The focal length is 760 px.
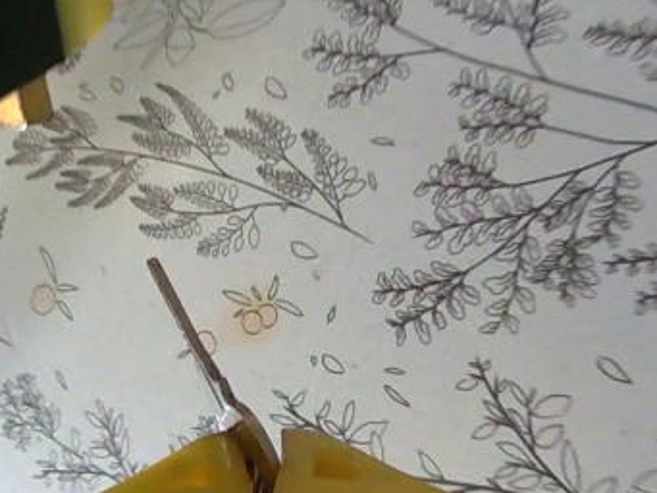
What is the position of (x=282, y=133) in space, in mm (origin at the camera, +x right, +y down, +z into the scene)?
(-10, -24, 162)

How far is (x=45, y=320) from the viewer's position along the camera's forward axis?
18.6 cm

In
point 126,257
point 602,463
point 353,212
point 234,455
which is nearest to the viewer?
point 234,455

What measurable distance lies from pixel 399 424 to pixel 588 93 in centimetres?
6.8

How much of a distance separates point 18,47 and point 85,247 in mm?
68

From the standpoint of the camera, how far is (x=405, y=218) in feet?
0.483

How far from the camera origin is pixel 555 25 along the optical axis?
0.456 feet

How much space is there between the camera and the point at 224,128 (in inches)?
6.66

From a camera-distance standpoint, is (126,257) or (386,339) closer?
(386,339)

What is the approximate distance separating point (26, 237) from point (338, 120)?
0.306 ft

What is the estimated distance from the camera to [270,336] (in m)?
0.157

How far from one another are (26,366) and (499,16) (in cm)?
14.0

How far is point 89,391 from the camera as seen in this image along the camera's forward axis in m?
0.177

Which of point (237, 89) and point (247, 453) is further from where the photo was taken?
point (237, 89)

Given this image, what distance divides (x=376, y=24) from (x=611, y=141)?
0.052m

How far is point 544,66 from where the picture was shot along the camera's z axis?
13.9 centimetres

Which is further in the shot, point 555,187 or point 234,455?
point 555,187

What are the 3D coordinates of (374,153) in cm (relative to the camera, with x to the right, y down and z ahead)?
(0.9, -1.9, 15.2)

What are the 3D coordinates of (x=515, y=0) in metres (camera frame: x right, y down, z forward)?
(0.035, -0.046, 0.143)

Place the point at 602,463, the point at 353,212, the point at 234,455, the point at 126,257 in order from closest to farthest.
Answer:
the point at 234,455 → the point at 602,463 → the point at 353,212 → the point at 126,257

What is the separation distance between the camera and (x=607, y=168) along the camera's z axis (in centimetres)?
13.2

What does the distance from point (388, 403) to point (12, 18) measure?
9.8cm

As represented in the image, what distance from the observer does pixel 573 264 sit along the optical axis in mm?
133
